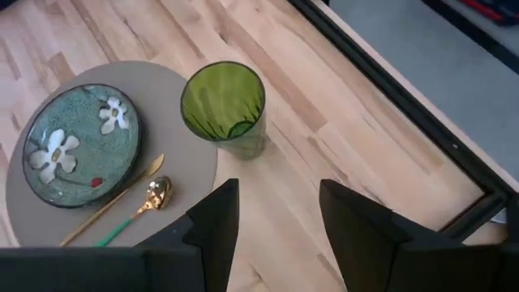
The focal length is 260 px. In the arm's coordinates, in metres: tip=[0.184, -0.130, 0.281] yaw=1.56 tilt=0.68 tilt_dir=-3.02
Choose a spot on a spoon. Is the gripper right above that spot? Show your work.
Spoon: at (159, 193)
Going straight down, the gripper lands at: (287, 221)
Offset right in the image ≈ -0.189 m
Offset up in the image ≈ 0.041 m
Image right, in the arm's axes = (cos(yaw), sin(yaw)) = (cos(1.56), sin(1.56)) = (0.011, 1.000)
Image up, in the arm's axes = (-sin(yaw), cos(yaw)) = (-1.000, 0.011)
Move = offset right × image right + offset up × image up = -0.189 × (0.011, 1.000) + 0.041 × (-1.000, 0.011) = (-0.043, -0.189) m
New position = tip + move = (0.184, -0.130) + (-0.043, -0.189) = (0.141, -0.319) m
Length of the move = √((-0.043)² + (-0.189)²) = 0.194 m
Lined up (within 0.02 m)? 0.194 ≥ 0.02, so no
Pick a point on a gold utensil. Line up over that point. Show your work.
Gold utensil: at (154, 167)
Going straight down, the gripper lands at: (287, 221)
Offset right in the image ≈ -0.214 m
Offset up in the image ≈ 0.087 m
Image right, in the arm's axes = (cos(yaw), sin(yaw)) = (cos(1.56), sin(1.56)) = (0.011, 1.000)
Image up, in the arm's axes = (-sin(yaw), cos(yaw)) = (-1.000, 0.011)
Move = offset right × image right + offset up × image up = -0.214 × (0.011, 1.000) + 0.087 × (-1.000, 0.011) = (-0.089, -0.213) m
New position = tip + move = (0.184, -0.130) + (-0.089, -0.213) = (0.095, -0.343) m
Length of the move = √((-0.089)² + (-0.213)²) = 0.231 m
Lined up before the move (within 0.02 m)? 0.231 ≥ 0.02, so no
